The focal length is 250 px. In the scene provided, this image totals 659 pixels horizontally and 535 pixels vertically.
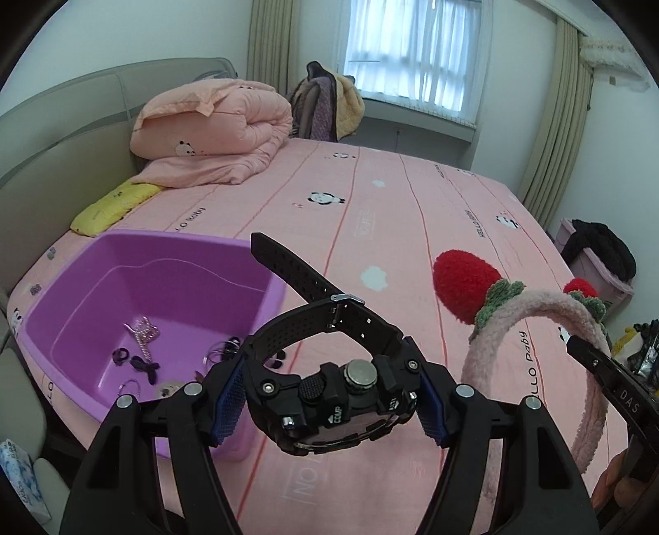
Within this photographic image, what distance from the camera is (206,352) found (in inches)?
14.53

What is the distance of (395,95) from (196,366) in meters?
3.013

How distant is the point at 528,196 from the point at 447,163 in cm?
105.8

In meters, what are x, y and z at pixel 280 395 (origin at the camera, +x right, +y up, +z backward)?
(-0.016, -0.040, -0.075)

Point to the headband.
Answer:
(531, 313)

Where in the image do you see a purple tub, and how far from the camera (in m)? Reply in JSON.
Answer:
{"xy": [165, 264], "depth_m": 0.328}

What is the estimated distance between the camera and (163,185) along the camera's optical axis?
0.831 metres

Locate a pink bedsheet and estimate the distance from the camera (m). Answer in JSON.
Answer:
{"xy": [391, 231], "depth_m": 0.704}

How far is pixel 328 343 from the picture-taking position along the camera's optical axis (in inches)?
16.19

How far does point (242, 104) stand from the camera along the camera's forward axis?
2.456ft

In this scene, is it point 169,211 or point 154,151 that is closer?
point 169,211

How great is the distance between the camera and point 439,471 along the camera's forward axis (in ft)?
0.814

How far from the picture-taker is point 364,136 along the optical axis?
257.2 cm

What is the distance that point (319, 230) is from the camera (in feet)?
2.219

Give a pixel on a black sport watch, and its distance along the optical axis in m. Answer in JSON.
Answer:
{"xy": [330, 405], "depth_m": 0.071}

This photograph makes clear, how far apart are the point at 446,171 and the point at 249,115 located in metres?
1.090

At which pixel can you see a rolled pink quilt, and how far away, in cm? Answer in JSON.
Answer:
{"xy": [214, 128], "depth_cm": 75.0}

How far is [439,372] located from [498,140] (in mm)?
2628

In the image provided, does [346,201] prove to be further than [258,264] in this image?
Yes

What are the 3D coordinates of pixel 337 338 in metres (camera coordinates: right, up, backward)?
(0.012, -0.107, -0.420)

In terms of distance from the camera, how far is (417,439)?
0.290 meters

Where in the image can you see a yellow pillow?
[111,206]

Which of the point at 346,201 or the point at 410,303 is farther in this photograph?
the point at 346,201
